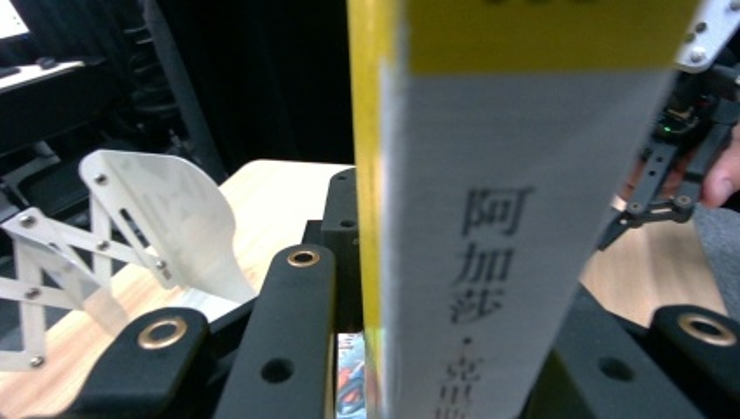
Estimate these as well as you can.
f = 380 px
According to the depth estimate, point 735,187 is twenty-two centimetres from the camera.
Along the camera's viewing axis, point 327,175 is fifty-seven centimetres out.
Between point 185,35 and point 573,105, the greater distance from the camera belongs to point 185,35.
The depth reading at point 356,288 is nine centimetres.
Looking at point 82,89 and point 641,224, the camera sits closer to point 641,224.
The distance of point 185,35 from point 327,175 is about one hundred one centimetres.
